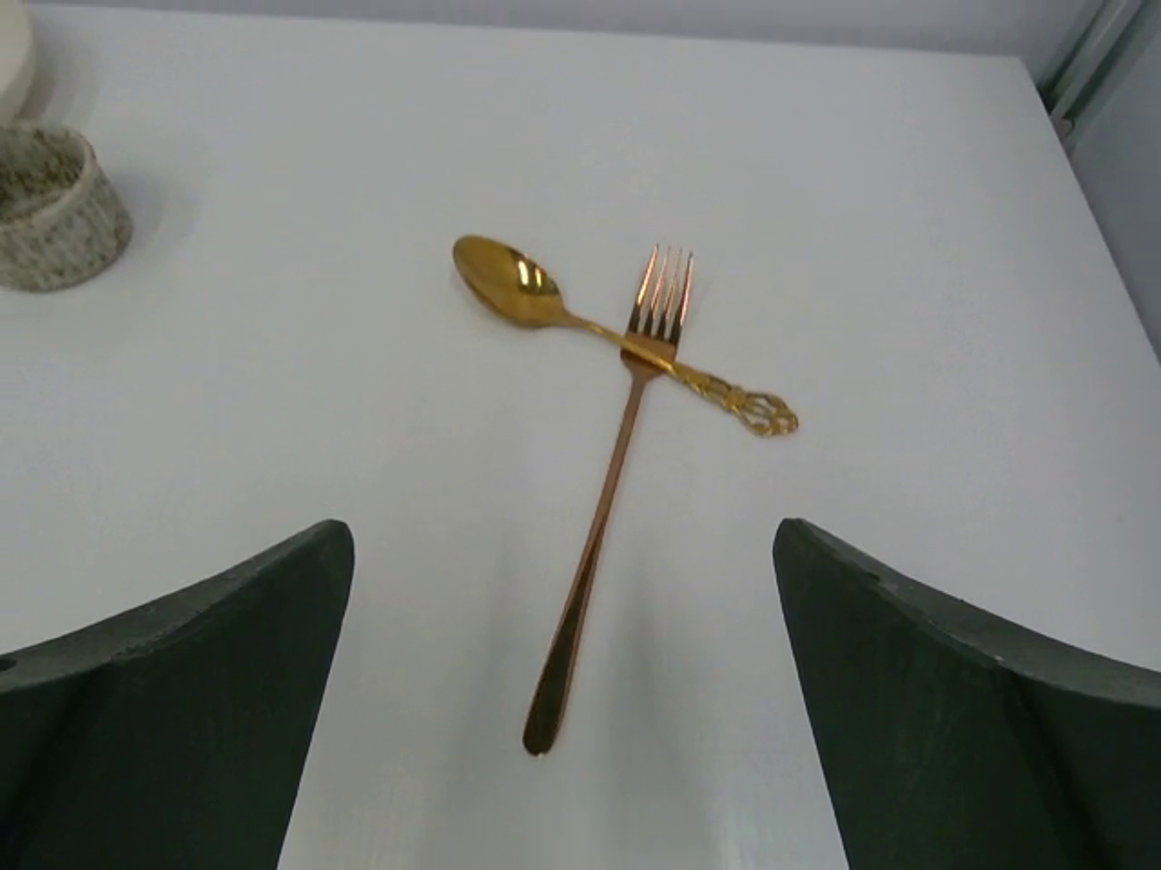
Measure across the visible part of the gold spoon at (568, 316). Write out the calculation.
Physical size ≈ 15.6 cm
Opposite edges: (454, 252), (776, 434)
Size in the image = sqrt((776 - 454)^2 + (434 - 252)^2) = 370 px
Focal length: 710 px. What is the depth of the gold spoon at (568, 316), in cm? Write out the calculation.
Depth = focal length * physical size / size in the image = 710 * 15.6 / 370 = 29.9 cm
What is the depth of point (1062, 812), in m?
0.06
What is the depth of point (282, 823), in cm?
11.5
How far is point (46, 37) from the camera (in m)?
0.41
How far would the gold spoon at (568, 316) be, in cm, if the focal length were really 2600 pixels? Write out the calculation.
Depth = focal length * physical size / size in the image = 2600 * 15.6 / 370 = 109.6 cm
